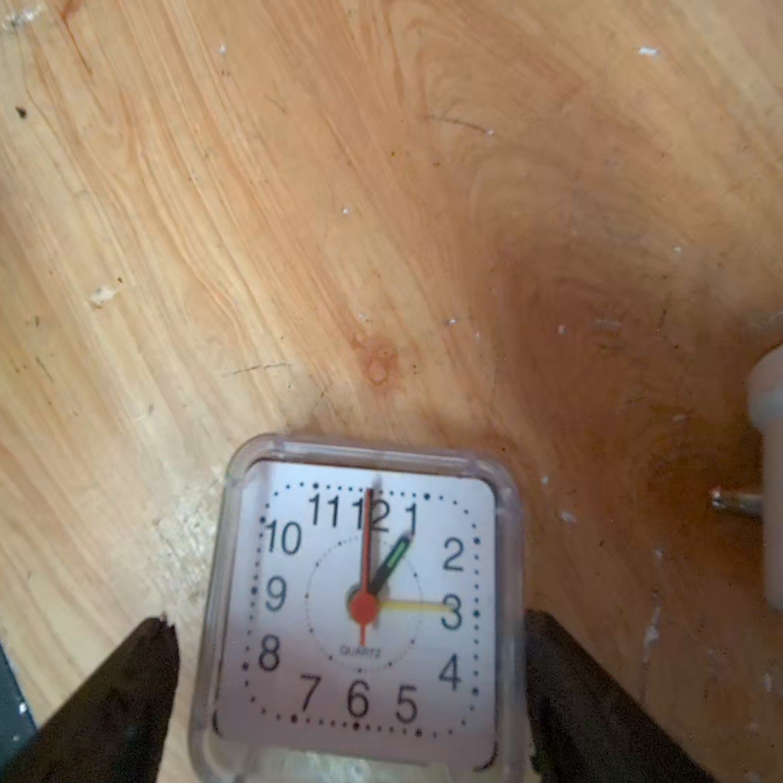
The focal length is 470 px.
What's the z-distance of the tiny square clock at pixel <360, 604> from the camera (cm)? Digits only. 9.8
In the wrist image, what vertical offset does the tiny square clock at pixel <360, 604> have from the end effector's pointing axis (cm)? Digits only. Positive means down. -0.4
